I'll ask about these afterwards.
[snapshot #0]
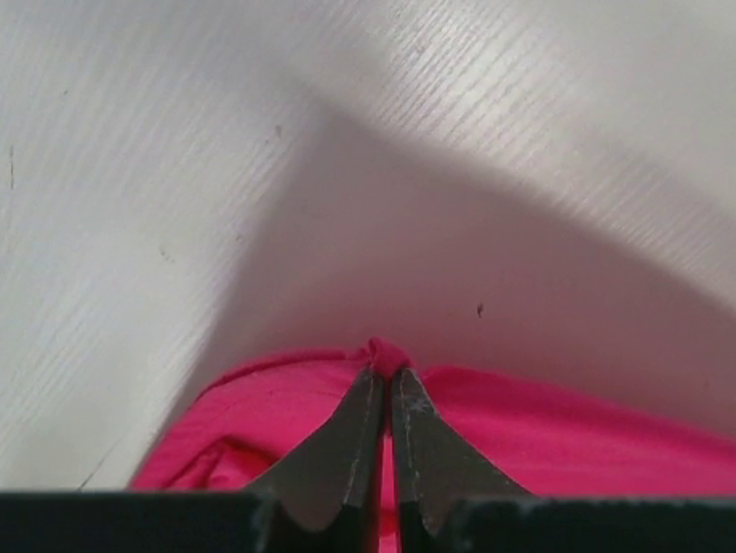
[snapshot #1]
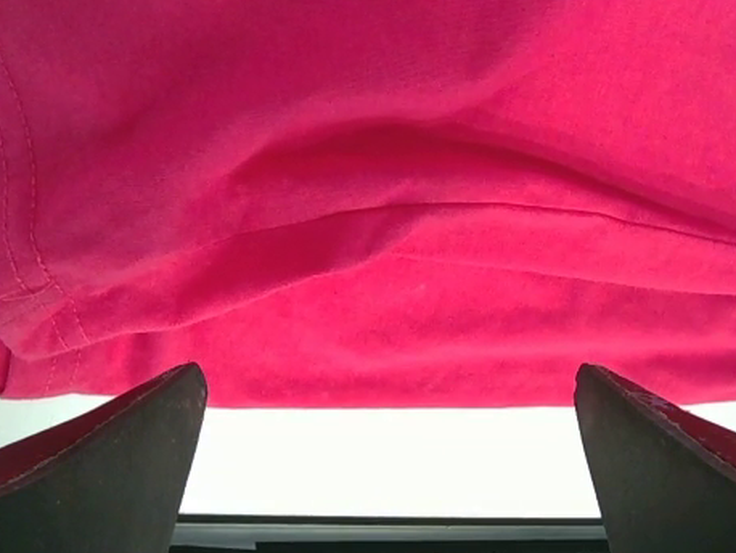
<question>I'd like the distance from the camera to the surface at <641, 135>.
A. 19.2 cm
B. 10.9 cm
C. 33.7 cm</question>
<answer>A</answer>
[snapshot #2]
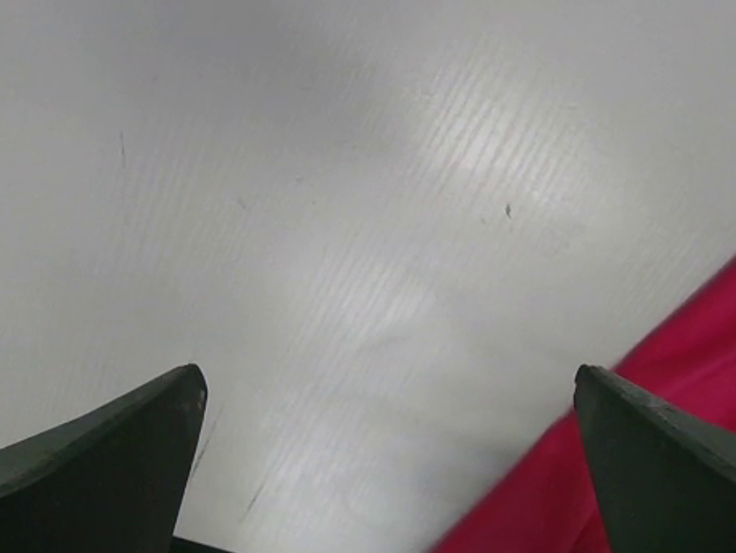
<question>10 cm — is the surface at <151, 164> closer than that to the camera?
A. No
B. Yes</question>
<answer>A</answer>
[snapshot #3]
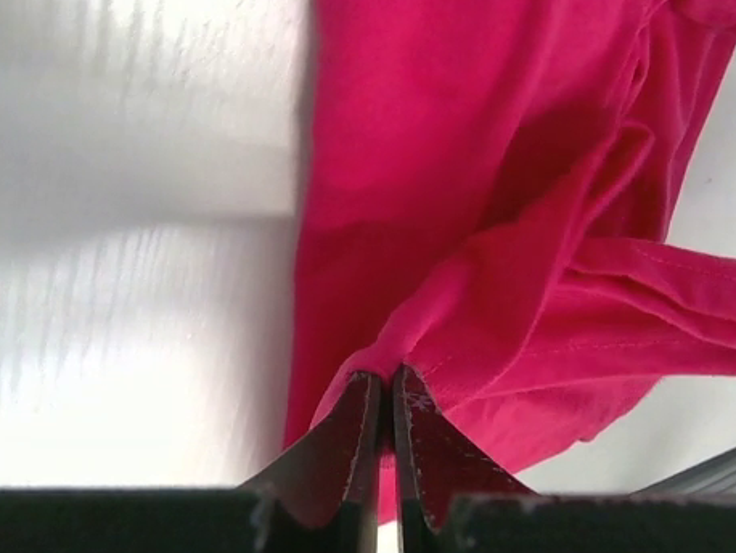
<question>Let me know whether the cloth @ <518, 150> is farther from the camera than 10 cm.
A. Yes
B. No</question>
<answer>A</answer>
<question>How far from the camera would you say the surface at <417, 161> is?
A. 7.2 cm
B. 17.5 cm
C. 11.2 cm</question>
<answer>B</answer>
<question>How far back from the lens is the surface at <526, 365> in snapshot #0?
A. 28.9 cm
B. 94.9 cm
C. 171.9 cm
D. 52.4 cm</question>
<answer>A</answer>
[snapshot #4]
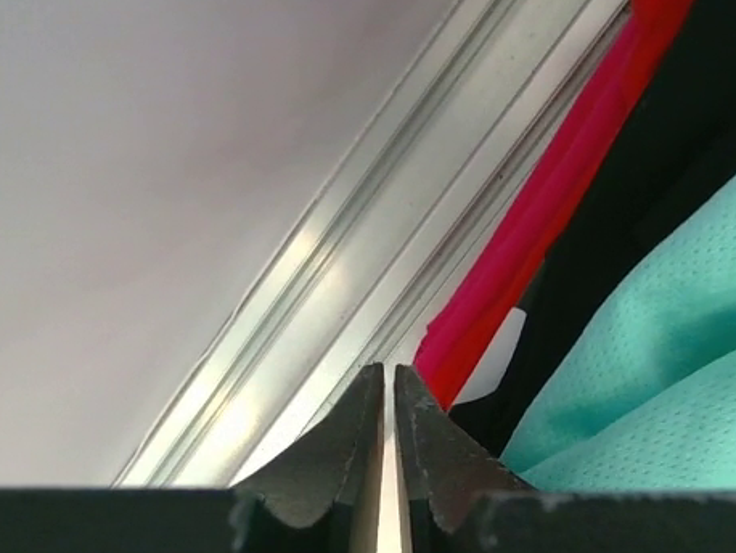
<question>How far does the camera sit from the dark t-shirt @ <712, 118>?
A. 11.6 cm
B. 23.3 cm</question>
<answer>A</answer>
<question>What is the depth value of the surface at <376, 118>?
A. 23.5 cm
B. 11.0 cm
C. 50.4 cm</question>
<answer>A</answer>
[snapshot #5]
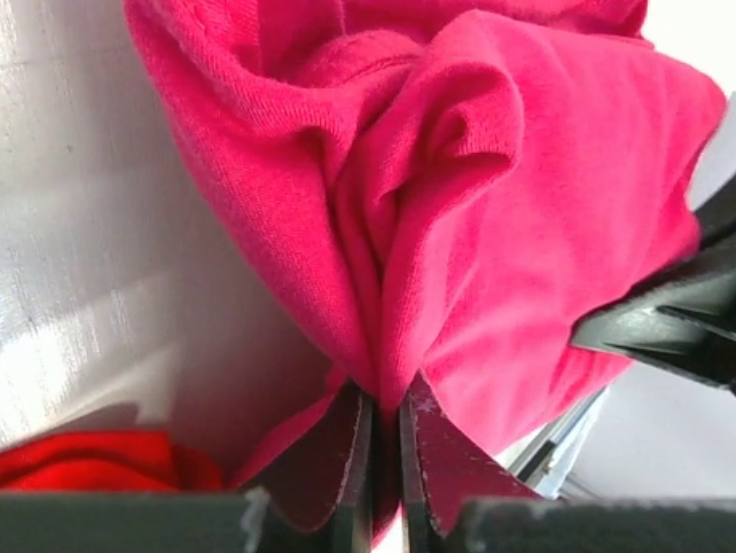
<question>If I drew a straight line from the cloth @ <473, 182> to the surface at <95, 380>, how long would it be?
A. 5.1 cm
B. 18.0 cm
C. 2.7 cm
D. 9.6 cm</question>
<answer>D</answer>
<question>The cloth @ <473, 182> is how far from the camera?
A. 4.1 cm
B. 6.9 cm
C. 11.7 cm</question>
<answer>C</answer>
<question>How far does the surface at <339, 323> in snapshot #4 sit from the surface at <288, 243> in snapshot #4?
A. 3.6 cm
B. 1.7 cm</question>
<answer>A</answer>
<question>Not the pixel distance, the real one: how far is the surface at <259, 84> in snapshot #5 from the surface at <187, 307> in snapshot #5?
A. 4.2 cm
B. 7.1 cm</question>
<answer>B</answer>
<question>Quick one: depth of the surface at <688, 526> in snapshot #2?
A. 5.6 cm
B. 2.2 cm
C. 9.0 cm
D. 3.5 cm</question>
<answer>C</answer>
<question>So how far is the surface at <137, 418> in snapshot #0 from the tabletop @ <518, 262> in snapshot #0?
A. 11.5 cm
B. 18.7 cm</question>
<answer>B</answer>
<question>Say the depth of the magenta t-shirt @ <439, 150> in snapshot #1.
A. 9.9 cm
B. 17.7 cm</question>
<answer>B</answer>
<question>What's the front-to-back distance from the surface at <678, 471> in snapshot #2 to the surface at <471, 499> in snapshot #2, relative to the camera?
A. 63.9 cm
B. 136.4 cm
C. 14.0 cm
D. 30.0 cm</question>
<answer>D</answer>
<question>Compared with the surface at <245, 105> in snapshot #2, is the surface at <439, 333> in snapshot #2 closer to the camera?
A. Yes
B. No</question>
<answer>B</answer>
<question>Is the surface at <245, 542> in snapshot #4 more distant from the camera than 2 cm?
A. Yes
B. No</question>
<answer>A</answer>
